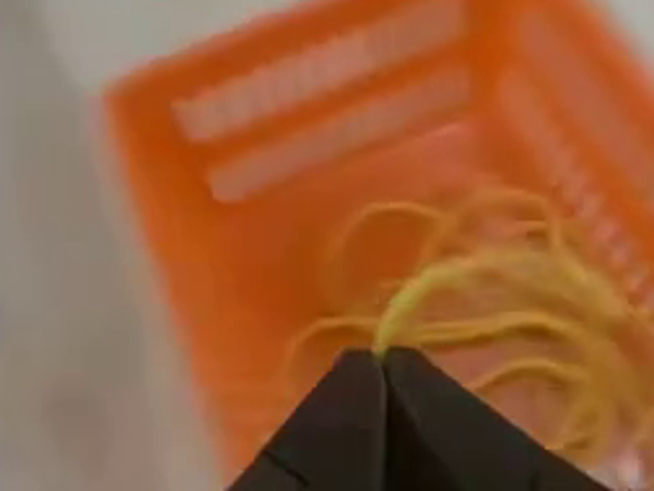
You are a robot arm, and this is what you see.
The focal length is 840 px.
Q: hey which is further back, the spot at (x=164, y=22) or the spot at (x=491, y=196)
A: the spot at (x=164, y=22)
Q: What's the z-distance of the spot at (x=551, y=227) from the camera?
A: 8.9 inches
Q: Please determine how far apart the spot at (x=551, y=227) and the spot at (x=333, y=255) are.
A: 2.3 inches
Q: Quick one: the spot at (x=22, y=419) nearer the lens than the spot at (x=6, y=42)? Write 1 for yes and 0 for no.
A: 1
